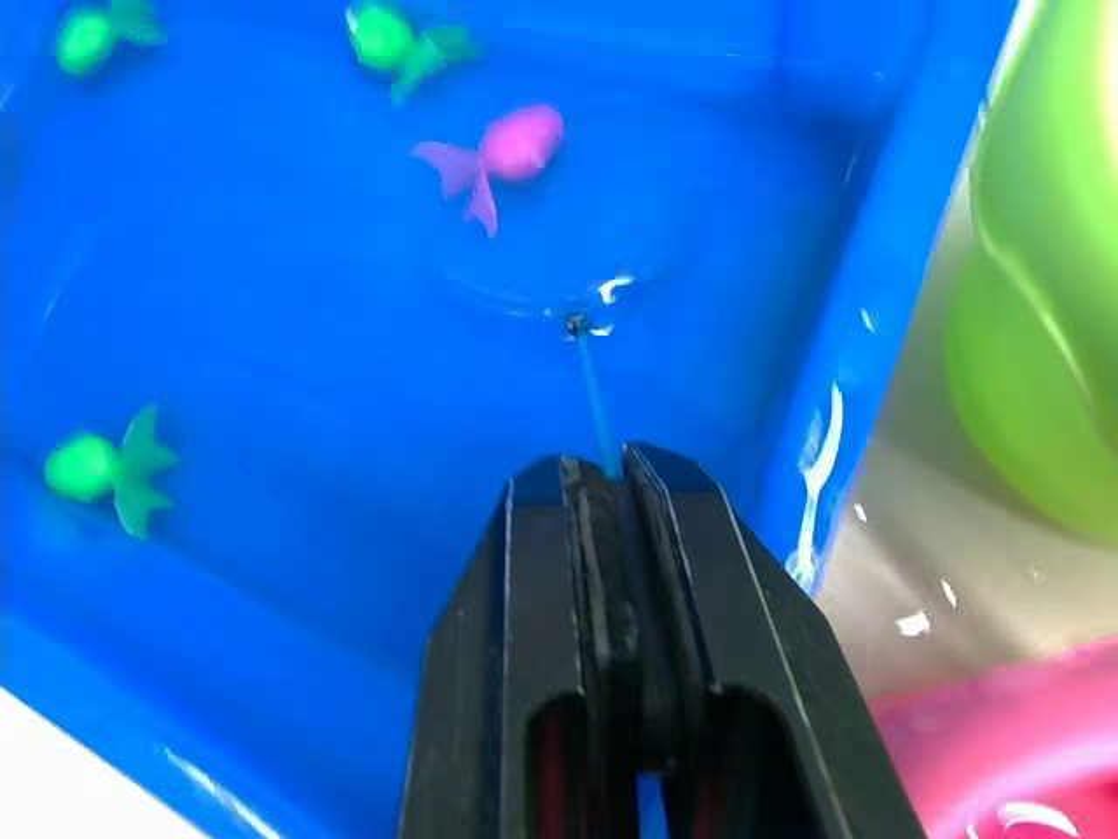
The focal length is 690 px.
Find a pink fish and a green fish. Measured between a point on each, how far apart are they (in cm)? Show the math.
Pink fish: pixel (507, 145), depth ≈ 17.6 cm
Green fish: pixel (107, 469), depth ≈ 16.8 cm
Difference across the image ≈ 12.9 cm
Depth difference = 17.6 - 16.8 = 0.8 cm
Straight-line distance = √(difference across the image² + depth difference²) = √(12.9² + 0.8²) = 12.9 cm
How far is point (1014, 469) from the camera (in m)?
0.139
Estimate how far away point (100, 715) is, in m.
0.099
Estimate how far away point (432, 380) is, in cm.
16.5
